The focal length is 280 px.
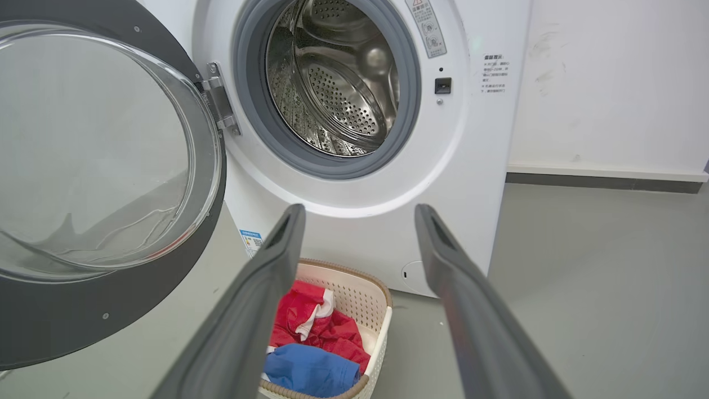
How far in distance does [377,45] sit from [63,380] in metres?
1.118

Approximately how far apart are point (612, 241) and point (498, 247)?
0.994 ft

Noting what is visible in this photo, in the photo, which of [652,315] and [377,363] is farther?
[652,315]

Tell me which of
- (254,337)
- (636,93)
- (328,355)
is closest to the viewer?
(254,337)

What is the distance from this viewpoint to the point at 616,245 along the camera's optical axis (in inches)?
28.10

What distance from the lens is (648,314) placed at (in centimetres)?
55.1

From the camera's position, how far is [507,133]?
382 mm

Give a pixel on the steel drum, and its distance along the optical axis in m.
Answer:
[334,81], 0.830 m

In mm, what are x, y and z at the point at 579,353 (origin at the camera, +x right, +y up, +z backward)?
(432, -296, -517)

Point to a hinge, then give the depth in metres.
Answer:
(219, 101), 0.539 metres

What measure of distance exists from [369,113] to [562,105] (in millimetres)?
607

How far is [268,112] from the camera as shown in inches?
22.36

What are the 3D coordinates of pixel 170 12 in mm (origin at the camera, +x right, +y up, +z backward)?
(-316, 321, -458)

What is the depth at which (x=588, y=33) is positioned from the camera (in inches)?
29.01

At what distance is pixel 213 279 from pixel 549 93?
117.4cm

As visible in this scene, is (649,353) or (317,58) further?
(317,58)

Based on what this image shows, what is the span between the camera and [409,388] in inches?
20.17

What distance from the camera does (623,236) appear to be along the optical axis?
738mm

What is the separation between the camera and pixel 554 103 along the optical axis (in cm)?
85.5
